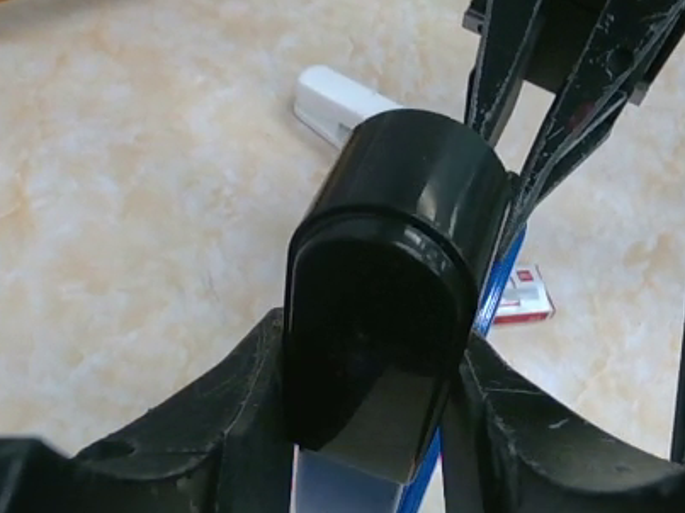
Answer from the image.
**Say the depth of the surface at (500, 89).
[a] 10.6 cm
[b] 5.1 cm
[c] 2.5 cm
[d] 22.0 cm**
[d] 22.0 cm

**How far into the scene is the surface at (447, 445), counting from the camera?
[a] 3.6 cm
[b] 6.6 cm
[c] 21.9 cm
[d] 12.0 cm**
[d] 12.0 cm

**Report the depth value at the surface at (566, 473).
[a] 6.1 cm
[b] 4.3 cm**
[a] 6.1 cm

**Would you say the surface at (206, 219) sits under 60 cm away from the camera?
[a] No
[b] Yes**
[b] Yes

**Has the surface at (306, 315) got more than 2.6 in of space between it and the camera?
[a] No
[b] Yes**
[b] Yes

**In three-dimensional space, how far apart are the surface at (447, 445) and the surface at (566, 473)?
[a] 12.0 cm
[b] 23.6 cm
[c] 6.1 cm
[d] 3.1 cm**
[c] 6.1 cm

